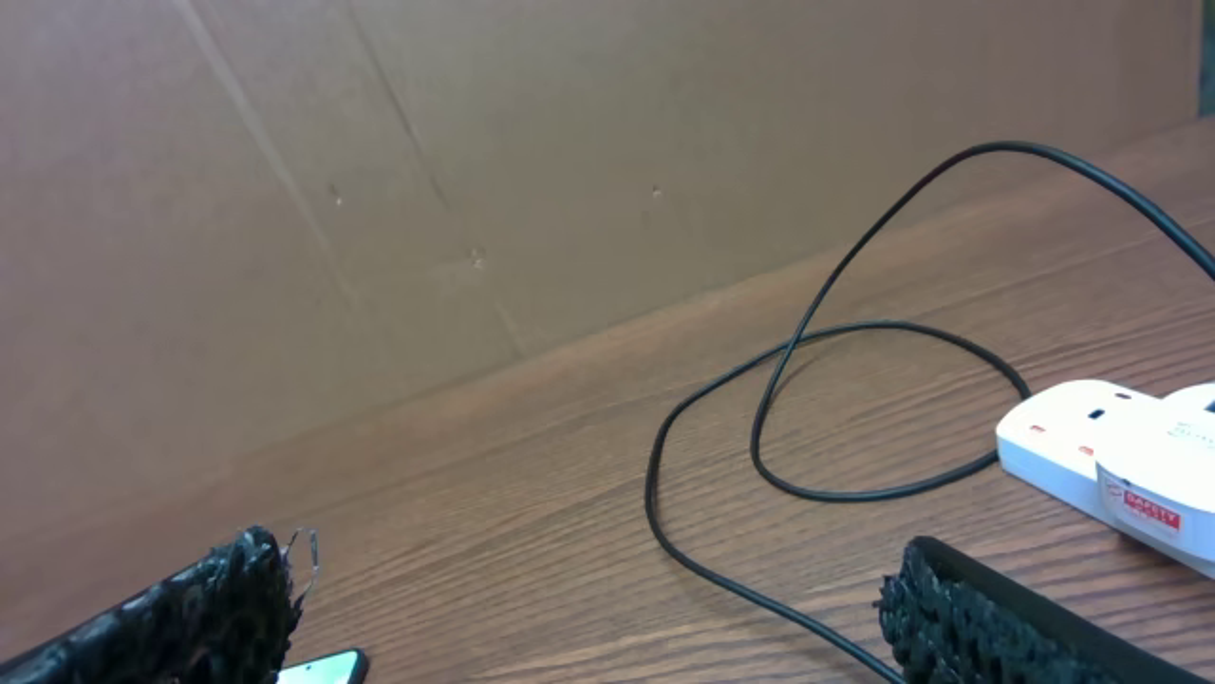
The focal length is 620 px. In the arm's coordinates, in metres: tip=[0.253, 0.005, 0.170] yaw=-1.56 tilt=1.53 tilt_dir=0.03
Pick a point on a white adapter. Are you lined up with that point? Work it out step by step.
White adapter: at (1107, 445)
Going straight down, the gripper lands: below the image
Offset right in the image ≈ 0.157 m
Offset up in the image ≈ 0.129 m
Image right, in the arm's axes = (cos(yaw), sin(yaw)) = (cos(-1.56), sin(-1.56)) = (0.011, -1.000)
Image up, in the arm's axes = (-sin(yaw), cos(yaw)) = (1.000, 0.011)
Move = offset right · image right + offset up · image up = 0.157 · (0.011, -1.000) + 0.129 · (1.000, 0.011) = (0.131, -0.156) m
New position = tip + move = (0.253, 0.005) + (0.131, -0.156) = (0.384, -0.151) m
Length of the move = √(0.131² + (-0.156)²) = 0.204 m
Lined up (within 0.02 m)? 0.204 ≥ 0.02, so no
